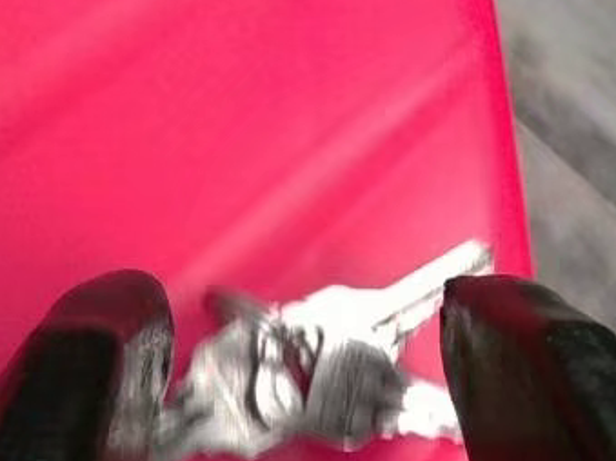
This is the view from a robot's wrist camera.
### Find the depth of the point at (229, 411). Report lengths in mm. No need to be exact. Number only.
103

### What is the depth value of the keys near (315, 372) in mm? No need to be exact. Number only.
110

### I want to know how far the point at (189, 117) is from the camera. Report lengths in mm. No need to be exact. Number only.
124

